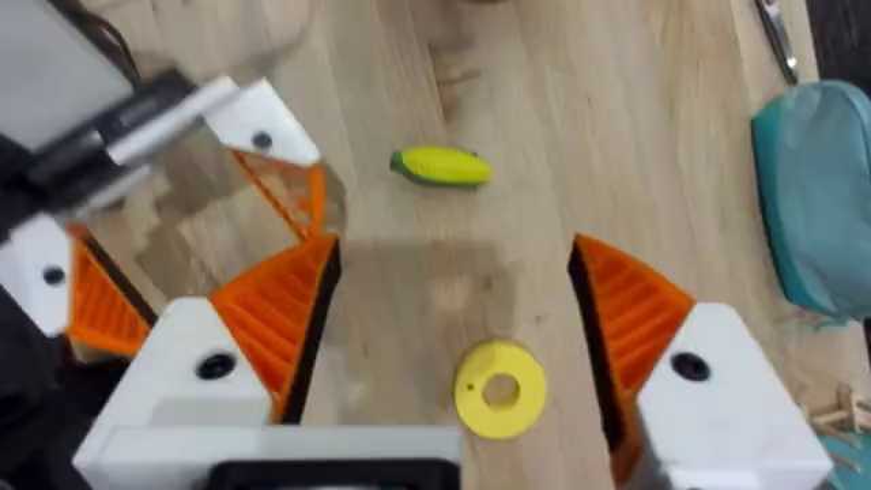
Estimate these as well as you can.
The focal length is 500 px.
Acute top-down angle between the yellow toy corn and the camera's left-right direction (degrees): 3
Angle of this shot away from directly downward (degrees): 9
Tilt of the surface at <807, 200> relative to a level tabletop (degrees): 63
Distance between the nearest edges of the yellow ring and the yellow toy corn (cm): 14.6
